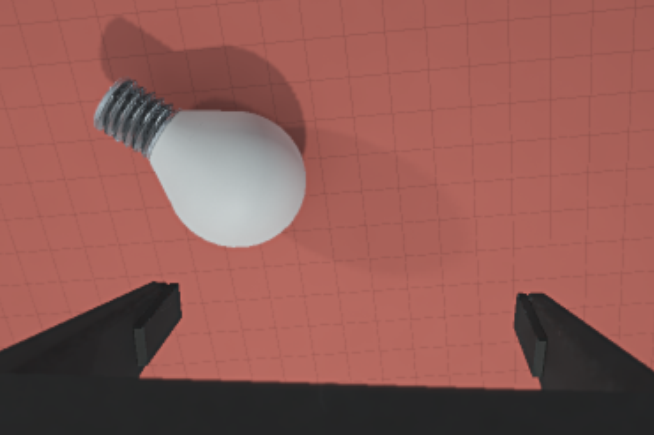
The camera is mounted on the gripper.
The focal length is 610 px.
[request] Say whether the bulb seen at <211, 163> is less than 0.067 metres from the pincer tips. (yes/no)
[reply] No.
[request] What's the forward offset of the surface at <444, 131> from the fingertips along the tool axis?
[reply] 5.7 inches.
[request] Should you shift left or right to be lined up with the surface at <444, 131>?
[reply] Right.
